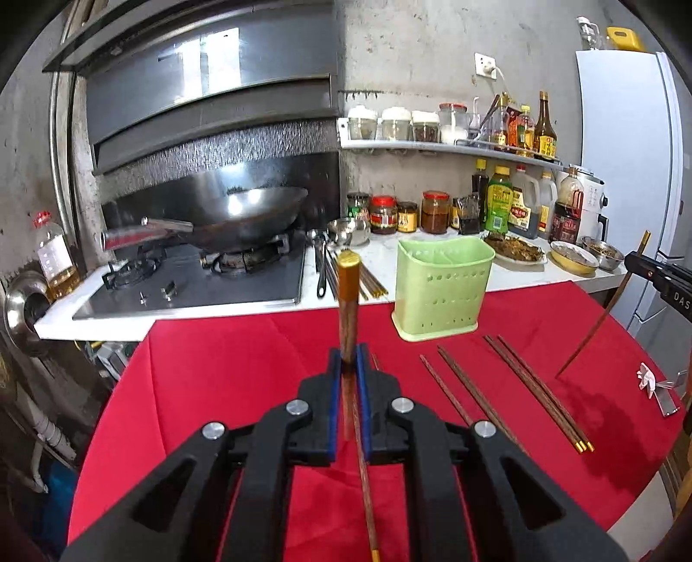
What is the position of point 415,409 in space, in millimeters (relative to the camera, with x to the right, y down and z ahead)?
(22, 37, 75)

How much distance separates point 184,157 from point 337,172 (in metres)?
0.515

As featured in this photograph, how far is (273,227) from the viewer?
55.0cm

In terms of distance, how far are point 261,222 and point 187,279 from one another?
271 mm

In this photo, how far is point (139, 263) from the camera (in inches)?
25.29

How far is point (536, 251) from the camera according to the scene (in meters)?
0.632

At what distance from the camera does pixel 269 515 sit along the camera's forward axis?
40mm

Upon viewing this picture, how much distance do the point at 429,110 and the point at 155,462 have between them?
103.6 cm

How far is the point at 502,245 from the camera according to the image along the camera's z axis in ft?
2.094

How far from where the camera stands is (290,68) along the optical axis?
53.9 cm

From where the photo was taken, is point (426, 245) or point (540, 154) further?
point (540, 154)

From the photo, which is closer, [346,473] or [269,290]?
[346,473]

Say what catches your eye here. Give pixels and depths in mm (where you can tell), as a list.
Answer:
- brown gold-capped chopstick (348, 298)
- light green utensil holder (441, 290): 357 mm
- white fridge (627, 164)
- red cloth (242, 368): 358 mm

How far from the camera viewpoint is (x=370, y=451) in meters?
0.065

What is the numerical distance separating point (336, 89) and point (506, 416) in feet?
2.709

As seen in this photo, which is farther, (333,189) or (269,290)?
(333,189)

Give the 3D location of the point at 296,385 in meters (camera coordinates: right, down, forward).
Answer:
(-0.065, 0.124, 0.333)

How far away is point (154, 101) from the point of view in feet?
1.648
